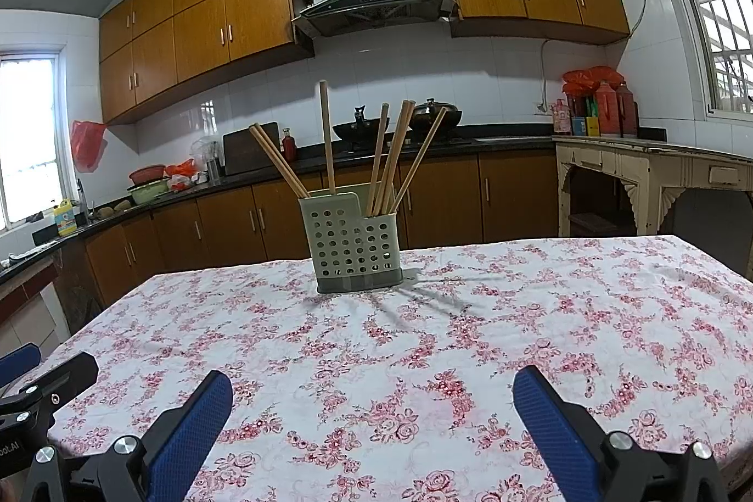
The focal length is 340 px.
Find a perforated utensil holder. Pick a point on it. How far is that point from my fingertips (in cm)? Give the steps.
Where the fingertips would meet: at (376, 367), depth ≈ 12.9 cm
Perforated utensil holder: at (354, 250), depth ≈ 47.1 cm
Forward = object depth - fingertip depth = 47.1 - 12.9 = 34.2 cm
Right of the fingertips ≈ -2.8 cm
Down from the fingertips ≈ -6.9 cm
Total distance = sqrt(forward^2 + right^2 + down^2) = sqrt(34.2^2 + (-2.8)^2 + (-6.9)^2) = 35.0 cm
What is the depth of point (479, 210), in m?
1.57
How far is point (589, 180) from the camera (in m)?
1.39
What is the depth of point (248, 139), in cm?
204.4
